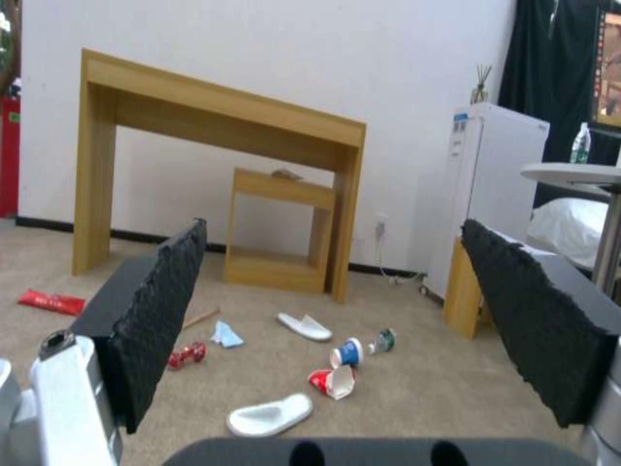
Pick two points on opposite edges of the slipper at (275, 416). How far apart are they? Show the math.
Actual span ≈ 25.0 cm
Opposite edges: (229, 429), (312, 407)
Span in the image = √((312 − 229)² + (429 − 407)²) = 86 px
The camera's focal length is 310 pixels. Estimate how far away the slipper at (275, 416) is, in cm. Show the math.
Distance = focal length × actual span / span in the image = 310 × 25.0 / 86 = 90.1 cm
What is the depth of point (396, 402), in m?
1.07
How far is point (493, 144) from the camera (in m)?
1.90
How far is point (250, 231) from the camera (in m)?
2.22
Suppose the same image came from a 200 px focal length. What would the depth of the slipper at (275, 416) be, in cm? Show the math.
Distance = focal length × actual span / span in the image = 200 × 25.0 / 86 = 58.1 cm
